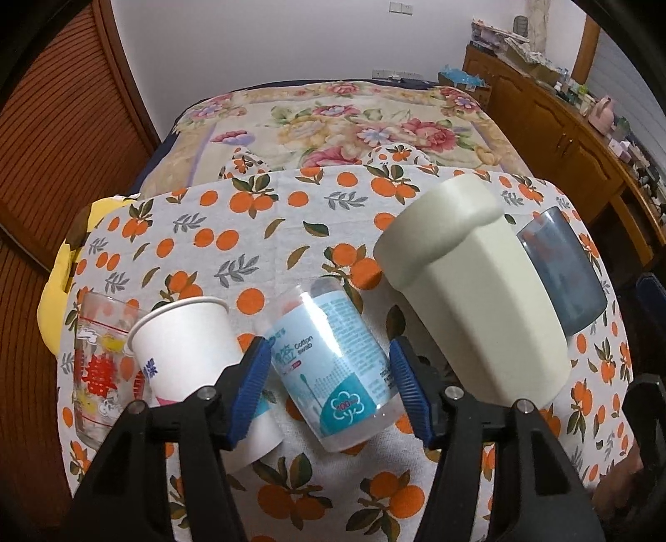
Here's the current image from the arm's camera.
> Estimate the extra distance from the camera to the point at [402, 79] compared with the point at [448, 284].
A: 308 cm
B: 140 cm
B
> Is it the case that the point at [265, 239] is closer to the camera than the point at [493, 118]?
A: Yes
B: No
A
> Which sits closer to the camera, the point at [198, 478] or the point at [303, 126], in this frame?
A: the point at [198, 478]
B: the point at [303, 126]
A
